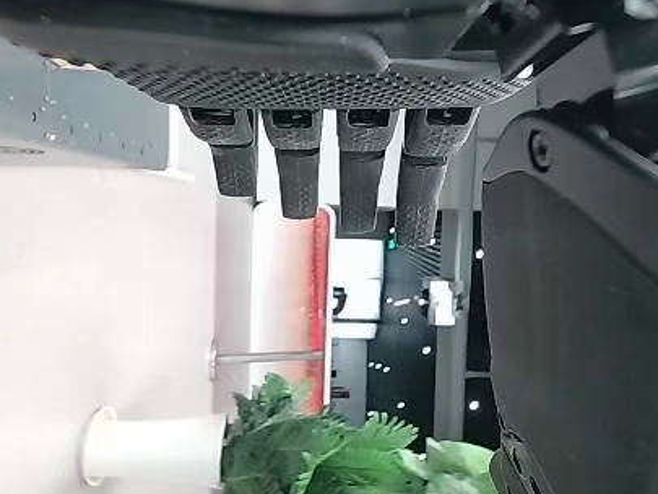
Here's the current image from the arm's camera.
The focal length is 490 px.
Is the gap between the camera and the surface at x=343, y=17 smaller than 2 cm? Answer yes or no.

No

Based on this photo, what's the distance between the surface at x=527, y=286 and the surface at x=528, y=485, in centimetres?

Approximately 4.8 cm

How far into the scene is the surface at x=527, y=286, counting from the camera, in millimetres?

Approximately 89 mm

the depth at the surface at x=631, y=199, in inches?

Approximately 2.5 in

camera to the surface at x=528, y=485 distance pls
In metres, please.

Approximately 0.107 m

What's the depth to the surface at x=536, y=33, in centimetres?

Approximately 6.3 cm

